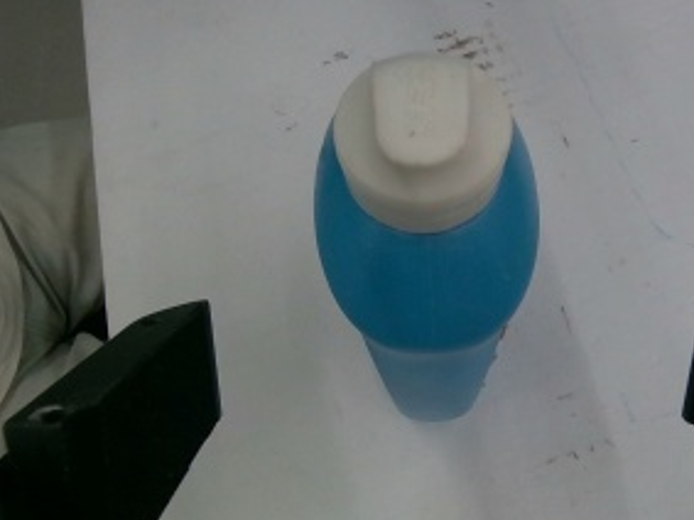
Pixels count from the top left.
Would the white cap at <423, 121> turn out too wide for fingers spreading to 10 mm? Answer yes or no. Answer: Yes
If the bottle at <425, 180> had to go to where the white cap at <423, 121> is, what would the move be in the camera's left/right, up/down and forward/back directions? Answer: Left 0 mm; up 9 mm; back 2 mm
